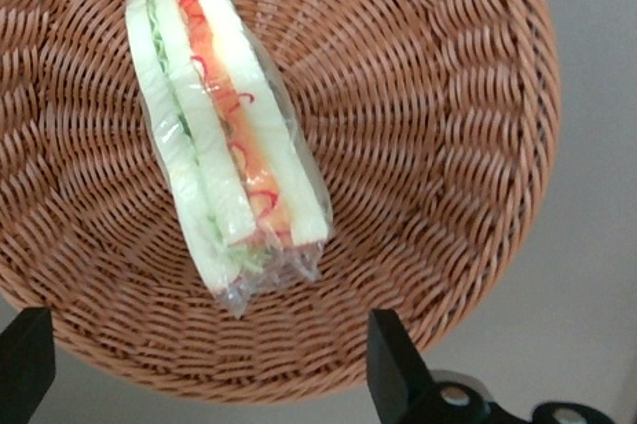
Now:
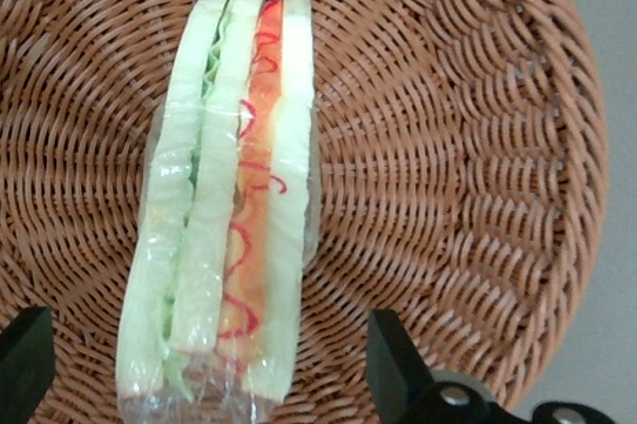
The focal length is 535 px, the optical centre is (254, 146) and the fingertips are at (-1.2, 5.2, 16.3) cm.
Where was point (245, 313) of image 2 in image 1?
[265, 195]
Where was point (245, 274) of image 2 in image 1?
[252, 170]
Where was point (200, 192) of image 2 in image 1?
[195, 136]
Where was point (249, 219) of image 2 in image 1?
[237, 133]
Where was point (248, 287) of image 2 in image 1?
[258, 177]
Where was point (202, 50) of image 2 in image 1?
[147, 40]
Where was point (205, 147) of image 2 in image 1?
[183, 104]
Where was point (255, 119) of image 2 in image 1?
[205, 63]
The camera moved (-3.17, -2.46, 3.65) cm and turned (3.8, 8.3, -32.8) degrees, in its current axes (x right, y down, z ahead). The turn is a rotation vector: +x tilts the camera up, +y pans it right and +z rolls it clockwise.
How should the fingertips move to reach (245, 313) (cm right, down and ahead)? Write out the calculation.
Match in image 1: (265, 195)
Lens distortion: small
With the camera's turn undone = (265, 195) rotated by (-3.8, -8.3, 32.8) degrees = (152, 206)
Shift in y = 206 - 313 = -107 px
Pixels from centre = 206 - 146 = 60 px
Depth = (focal length * move down - pixels from centre * move ahead) / shift = (535 * (-2.46) - 60 * 3.65) / (-107) = (-1316.1 - 219) / (-107) = -1535.1 / (-107) = 14.3 cm
Right of the camera = (x - centre x) * depth / focal length = (245 - 254) * 14.3 / 535 = -0.2 cm
Down from the camera = (y - centre y) * depth / focal length = (313 - 146) * 14.3 / 535 = 4.5 cm
Offset = (right, down, depth) - fingertips = (-0.2, 4.5, 14.3) - (-1.2, 5.2, 16.3) = (1.0, -0.7, -2.0) cm
Between the fingers? maybe
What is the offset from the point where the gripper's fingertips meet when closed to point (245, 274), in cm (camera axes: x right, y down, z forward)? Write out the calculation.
Match in image 1: (252, 170)
Lens distortion: small
With the camera's turn undone = (252, 170) rotated by (-3.8, -8.3, 32.8) degrees = (155, 177)
Shift in y = 177 - 274 = -97 px
Pixels from centre = 177 - 146 = 31 px
Depth = (focal length * move down - pixels from centre * move ahead) / shift = (535 * (-2.46) - 31 * 3.65) / (-97) = (-1316.1 - 113.15) / (-97) = -1429.25 / (-97) = 14.7 cm
Right of the camera = (x - centre x) * depth / focal length = (245 - 254) * 14.7 / 535 = -0.2 cm
Down from the camera = (y - centre y) * depth / focal length = (274 - 146) * 14.7 / 535 = 3.5 cm
Offset = (right, down, depth) - fingertips = (-0.2, 3.5, 14.7) - (-1.2, 5.2, 16.3) = (1.0, -1.7, -1.6) cm
Between the fingers? no
